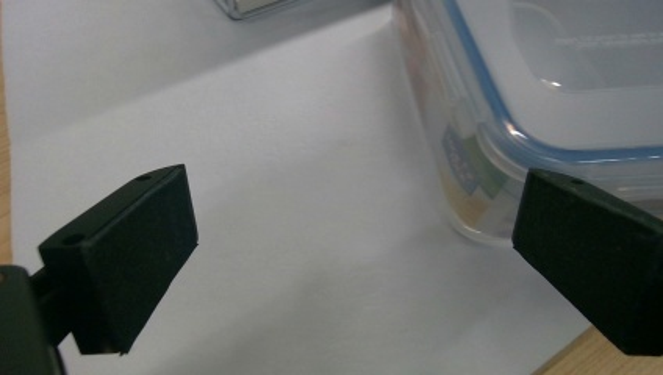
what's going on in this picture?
a clear plastic container with a blue-edged lid sits on a white sheet over a wooden surface, with black gripper fingers at the sides and part of another clear object at the top.
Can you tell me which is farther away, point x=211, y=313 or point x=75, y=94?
point x=75, y=94
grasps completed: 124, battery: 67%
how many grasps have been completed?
124 grasps
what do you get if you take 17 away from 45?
45 minus 17 is 28.
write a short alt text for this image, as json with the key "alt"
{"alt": "black gripper fingers near a clear plastic container with a blue-trimmed lid on a white sheet"}
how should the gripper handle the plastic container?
grip the sides gently, keep it level
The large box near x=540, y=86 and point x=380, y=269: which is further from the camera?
large box near x=540, y=86
